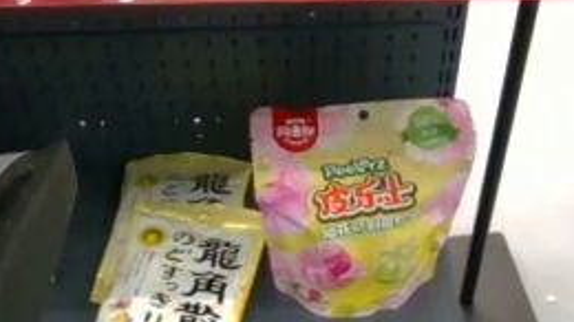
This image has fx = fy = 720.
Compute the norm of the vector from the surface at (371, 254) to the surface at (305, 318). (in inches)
Somewhere around 3.7 in.
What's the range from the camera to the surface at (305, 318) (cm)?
Somewhere near 65.3 cm.
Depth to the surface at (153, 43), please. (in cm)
Close to 72.2 cm.
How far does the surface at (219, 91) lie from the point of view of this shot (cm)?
75.7 cm from the camera.
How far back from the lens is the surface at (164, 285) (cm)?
65.2 cm or so.
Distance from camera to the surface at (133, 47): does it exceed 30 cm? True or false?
true
